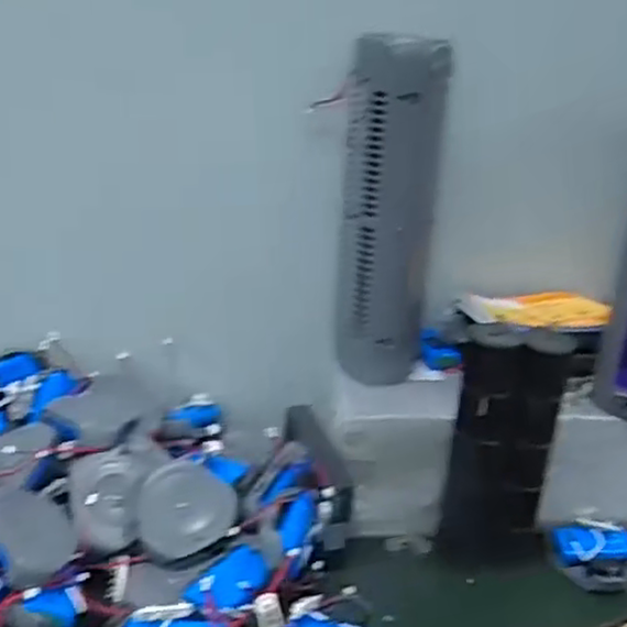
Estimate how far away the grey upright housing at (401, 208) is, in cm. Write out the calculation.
Opposite edges: (403, 35), (361, 383)
True span ≈ 30.9 cm
Span in pixels = √((403 - 361)² + (383 - 35)²) = 351 px
Focal length ≈ 770 px
Distance = focal length · true span / span in pixels = 770 · 30.9 / 351 = 67.8 cm
